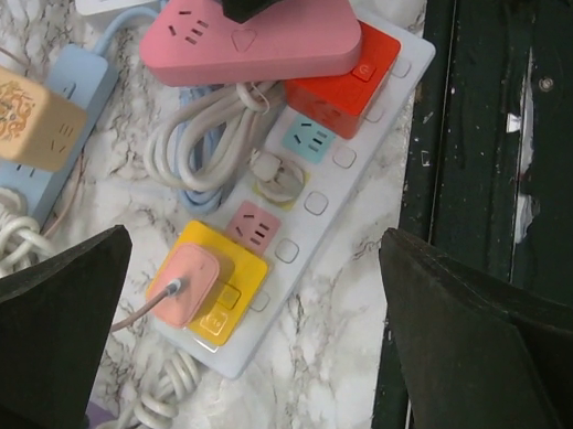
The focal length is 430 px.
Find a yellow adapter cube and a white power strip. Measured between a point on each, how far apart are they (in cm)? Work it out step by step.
Yellow adapter cube: pixel (8, 115), depth ~ 28.9 cm
White power strip: pixel (287, 236), depth ~ 32.4 cm
Offset in the image plane ~ 20.8 cm
Depth offset = 32.4 - 28.9 = 3.5 cm
Straight-line distance = sqrt(offset in the image plane**2 + depth offset**2) = sqrt(20.8**2 + 3.5**2) = 21.1 cm
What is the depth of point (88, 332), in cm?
11.6
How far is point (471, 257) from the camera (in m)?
0.343
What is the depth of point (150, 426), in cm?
29.5
